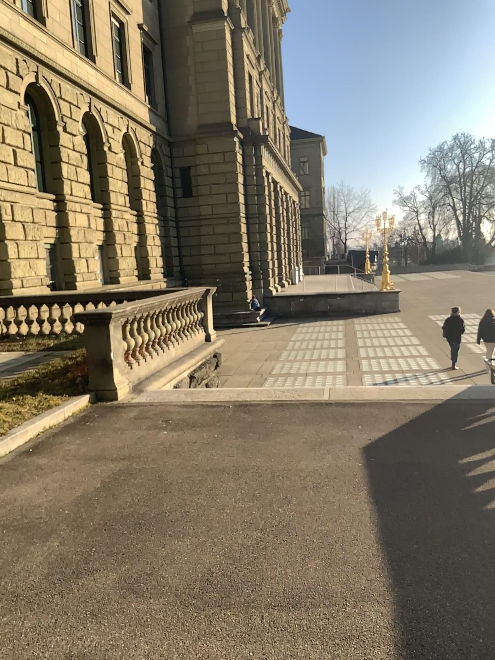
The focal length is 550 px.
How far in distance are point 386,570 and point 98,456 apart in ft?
8.46

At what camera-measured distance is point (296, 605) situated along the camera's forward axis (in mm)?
2453

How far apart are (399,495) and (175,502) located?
1.44m

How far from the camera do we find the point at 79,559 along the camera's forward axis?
9.57ft

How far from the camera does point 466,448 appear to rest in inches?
166

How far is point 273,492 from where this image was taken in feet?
12.0

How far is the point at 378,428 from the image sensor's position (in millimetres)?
4859

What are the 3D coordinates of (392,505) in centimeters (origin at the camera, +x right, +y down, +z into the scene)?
(89, 112, 337)

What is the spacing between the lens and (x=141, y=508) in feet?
11.5

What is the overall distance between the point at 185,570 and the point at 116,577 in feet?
1.13

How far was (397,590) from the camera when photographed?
253cm

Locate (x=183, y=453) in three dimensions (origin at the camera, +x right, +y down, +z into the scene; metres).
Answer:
(-0.51, 1.06, 4.44)

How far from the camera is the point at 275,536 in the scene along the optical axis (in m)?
3.07

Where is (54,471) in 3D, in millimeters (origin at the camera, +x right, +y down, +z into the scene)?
(-1454, 1127, 4156)

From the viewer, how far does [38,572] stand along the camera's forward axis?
2814 millimetres
